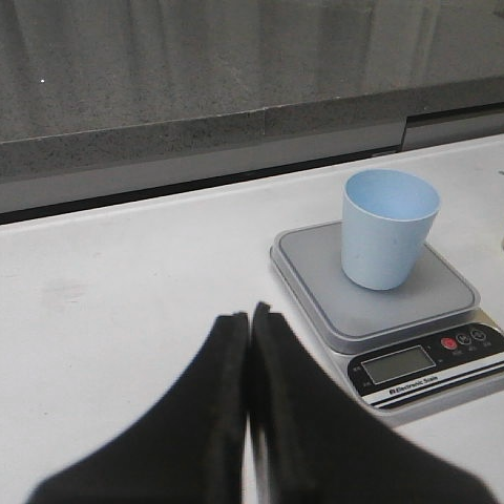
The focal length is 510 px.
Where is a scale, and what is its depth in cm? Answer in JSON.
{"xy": [414, 349], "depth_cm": 41.0}
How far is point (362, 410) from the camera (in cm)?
7.7
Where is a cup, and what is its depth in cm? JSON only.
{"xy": [391, 205], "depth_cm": 44.1}
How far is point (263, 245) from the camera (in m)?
0.543
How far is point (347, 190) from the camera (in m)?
0.414
